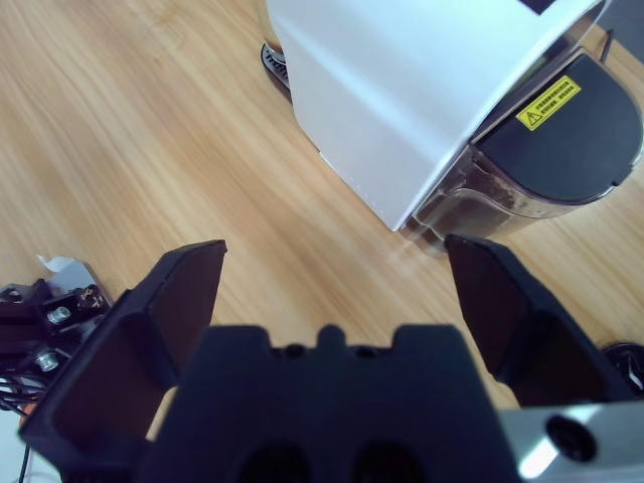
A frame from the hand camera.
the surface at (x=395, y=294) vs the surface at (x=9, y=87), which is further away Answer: surface at (x=9, y=87)
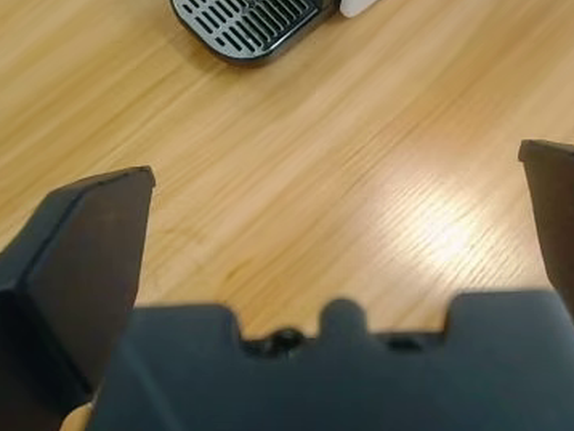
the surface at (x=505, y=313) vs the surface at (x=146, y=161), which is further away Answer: surface at (x=146, y=161)
